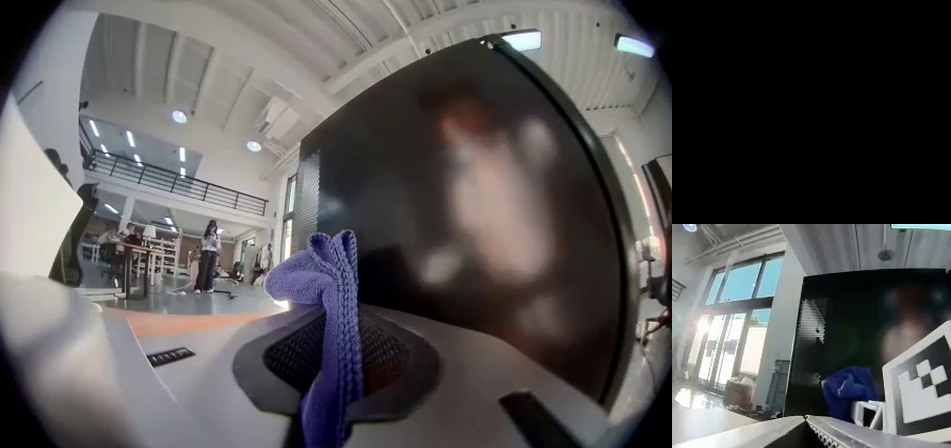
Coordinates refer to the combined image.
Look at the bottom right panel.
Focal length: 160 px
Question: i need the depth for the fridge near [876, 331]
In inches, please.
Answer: 12.1

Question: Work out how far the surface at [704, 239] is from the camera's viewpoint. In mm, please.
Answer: 5183

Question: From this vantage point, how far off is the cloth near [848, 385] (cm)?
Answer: 22.9

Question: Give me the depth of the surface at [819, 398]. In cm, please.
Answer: 30.1

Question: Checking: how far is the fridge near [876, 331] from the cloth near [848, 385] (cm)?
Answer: 13.4

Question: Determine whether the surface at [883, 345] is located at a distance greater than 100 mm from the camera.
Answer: yes

